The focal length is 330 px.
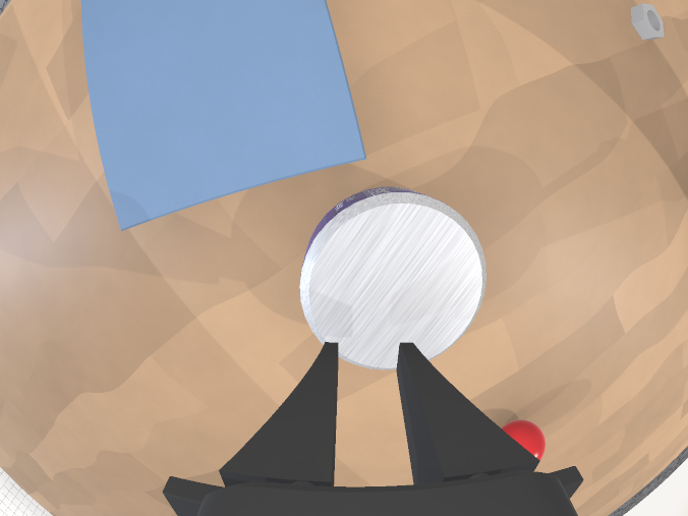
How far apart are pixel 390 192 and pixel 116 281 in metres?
0.17

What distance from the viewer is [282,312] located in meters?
0.18

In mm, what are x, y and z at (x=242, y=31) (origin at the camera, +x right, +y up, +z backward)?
(-38, 86, -101)

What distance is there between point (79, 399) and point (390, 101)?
311mm

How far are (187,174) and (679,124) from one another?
0.34m

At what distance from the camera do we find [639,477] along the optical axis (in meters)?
0.30

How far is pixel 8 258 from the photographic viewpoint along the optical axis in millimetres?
157

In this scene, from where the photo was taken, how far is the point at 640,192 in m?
0.17

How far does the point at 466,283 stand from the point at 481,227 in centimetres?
4.5

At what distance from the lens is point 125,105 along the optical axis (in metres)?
0.11

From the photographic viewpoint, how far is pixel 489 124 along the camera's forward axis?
15.3 cm

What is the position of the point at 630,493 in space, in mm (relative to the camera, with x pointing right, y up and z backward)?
(507, -410, -318)

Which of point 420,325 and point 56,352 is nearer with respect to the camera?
point 420,325

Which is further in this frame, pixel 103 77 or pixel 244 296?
pixel 244 296

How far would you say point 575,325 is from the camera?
192 millimetres

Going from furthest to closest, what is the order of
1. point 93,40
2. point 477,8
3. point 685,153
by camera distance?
point 685,153
point 477,8
point 93,40

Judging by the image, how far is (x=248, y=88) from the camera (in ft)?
0.35
